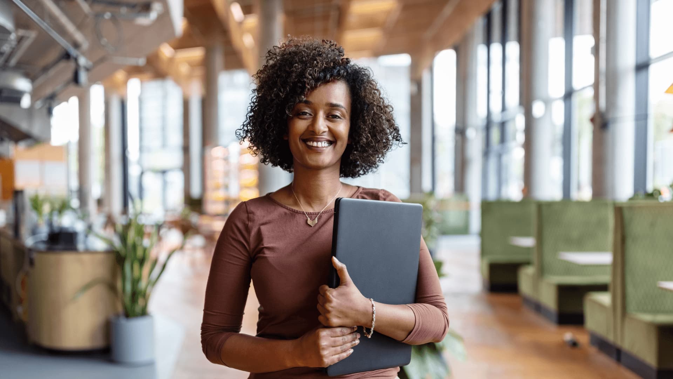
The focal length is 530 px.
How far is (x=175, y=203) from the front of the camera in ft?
63.0

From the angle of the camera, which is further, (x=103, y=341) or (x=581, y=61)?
(x=581, y=61)

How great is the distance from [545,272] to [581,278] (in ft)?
1.05

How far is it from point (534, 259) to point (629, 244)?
6.43ft

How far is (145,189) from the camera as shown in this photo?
1944 cm

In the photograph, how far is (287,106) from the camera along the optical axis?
106 cm

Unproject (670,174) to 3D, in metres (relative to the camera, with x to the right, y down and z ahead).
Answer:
(3.69, -0.16, 5.89)

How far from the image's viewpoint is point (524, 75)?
9.08 metres

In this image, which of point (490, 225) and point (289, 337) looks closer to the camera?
point (289, 337)

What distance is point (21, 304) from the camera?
14.3ft

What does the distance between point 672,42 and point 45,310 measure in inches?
253

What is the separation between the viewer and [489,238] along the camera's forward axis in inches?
262

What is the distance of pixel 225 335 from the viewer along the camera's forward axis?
1.04 meters

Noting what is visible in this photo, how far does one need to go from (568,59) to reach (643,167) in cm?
263

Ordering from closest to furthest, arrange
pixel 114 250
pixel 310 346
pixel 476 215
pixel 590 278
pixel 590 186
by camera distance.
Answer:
1. pixel 310 346
2. pixel 114 250
3. pixel 590 278
4. pixel 590 186
5. pixel 476 215

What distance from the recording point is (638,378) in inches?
132

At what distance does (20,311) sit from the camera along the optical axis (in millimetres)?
4414

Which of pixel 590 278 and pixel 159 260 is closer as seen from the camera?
pixel 590 278

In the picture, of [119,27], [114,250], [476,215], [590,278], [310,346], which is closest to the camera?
[310,346]

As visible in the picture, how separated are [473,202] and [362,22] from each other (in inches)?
221

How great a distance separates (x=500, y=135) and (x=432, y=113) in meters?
4.89

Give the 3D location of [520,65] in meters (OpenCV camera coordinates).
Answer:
(3.59, -2.41, 10.38)

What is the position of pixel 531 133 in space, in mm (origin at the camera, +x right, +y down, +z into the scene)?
(3229, -920, 8812)
